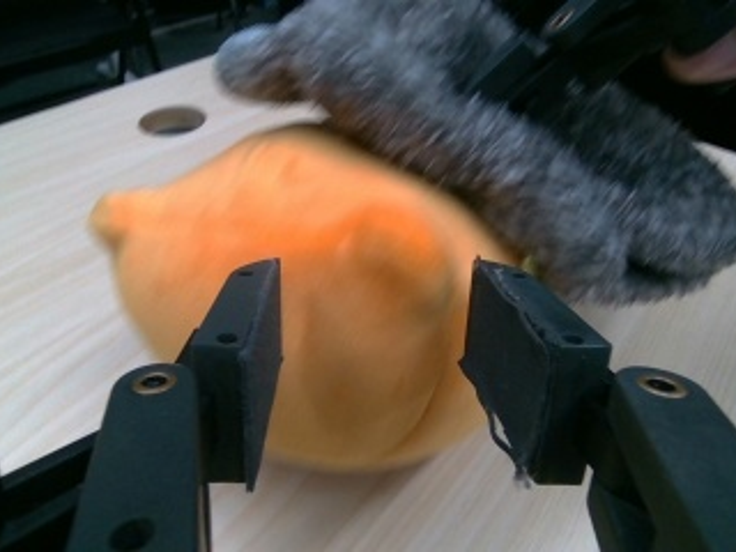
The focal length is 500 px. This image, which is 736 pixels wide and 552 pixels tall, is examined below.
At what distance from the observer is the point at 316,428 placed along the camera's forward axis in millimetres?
133

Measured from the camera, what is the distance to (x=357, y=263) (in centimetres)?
11.9

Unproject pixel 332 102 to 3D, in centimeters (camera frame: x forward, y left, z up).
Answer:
(12.5, 0.9, 4.4)

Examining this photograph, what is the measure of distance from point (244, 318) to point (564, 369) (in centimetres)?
4.9

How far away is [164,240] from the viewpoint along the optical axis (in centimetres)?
11.8

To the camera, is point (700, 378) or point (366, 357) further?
point (700, 378)

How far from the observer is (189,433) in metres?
0.059

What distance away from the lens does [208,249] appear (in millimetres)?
114

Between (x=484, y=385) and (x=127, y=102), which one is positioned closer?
(x=484, y=385)

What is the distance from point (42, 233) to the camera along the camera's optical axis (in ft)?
0.859

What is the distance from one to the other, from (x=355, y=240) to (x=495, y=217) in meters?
0.043

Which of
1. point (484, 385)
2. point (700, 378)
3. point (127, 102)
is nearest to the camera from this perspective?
point (484, 385)

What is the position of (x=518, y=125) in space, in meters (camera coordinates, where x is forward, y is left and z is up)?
(0.130, -0.038, 0.039)

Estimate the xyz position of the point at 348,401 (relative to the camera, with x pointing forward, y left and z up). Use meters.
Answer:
(0.129, 0.005, -0.032)

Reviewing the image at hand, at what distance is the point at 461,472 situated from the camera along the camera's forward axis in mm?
185

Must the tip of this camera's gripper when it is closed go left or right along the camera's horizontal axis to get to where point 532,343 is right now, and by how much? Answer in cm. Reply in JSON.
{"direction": "right", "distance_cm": 2.3}

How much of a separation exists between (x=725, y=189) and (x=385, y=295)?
0.381 ft

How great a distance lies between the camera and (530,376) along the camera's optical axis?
0.262 ft

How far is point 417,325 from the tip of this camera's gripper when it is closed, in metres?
0.011

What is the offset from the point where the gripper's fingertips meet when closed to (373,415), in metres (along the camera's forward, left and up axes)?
(0.017, 0.001, -0.030)

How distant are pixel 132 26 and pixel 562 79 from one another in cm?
128.3

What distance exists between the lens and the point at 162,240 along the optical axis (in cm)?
11.8

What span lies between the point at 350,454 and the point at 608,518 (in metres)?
0.079

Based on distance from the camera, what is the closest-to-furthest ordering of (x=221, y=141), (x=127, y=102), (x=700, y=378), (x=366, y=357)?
(x=366, y=357) < (x=700, y=378) < (x=221, y=141) < (x=127, y=102)

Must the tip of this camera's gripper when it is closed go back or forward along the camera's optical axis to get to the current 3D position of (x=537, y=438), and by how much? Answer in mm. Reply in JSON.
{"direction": "back", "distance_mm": 34}

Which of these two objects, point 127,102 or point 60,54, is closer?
point 127,102
